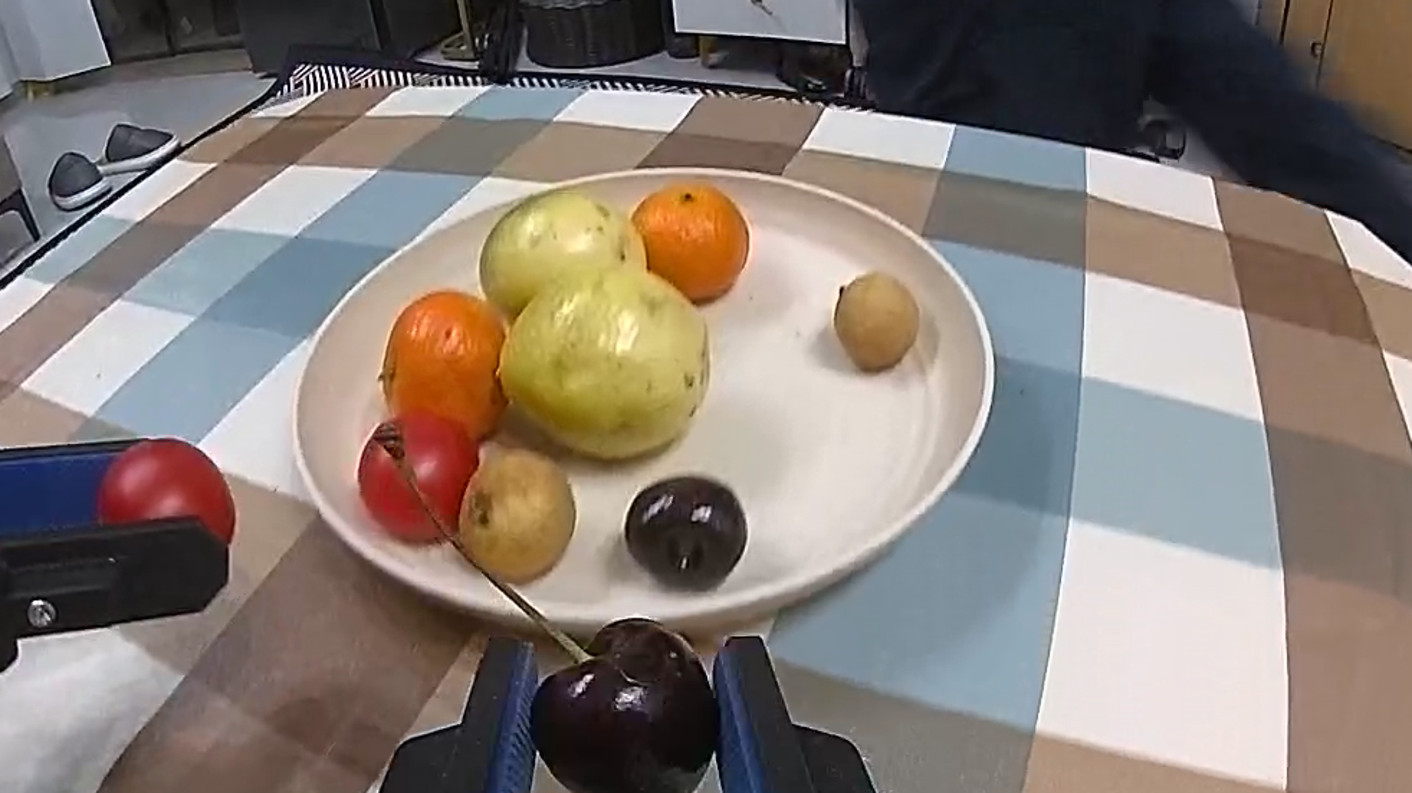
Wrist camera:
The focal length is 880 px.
Would a 5 centimeters slot accommodate the dark cherry near (623, 724) widthwise?
a) No
b) Yes
b)

Tell me how far into the scene the red tomato near (160, 477) sits, measured from the camera.
a) 8.9 centimeters
b) 18.2 centimeters
b)

If I'm looking through this camera, how far away is the dark cherry near (623, 724)?
a) 106.7 centimeters
b) 11.4 centimeters
c) 24.0 centimeters
d) 50.7 centimeters
b)

i need the depth for the plate near (839, 458)
a) 25.3 centimeters
b) 93.8 centimeters
c) 48.7 centimeters
a)

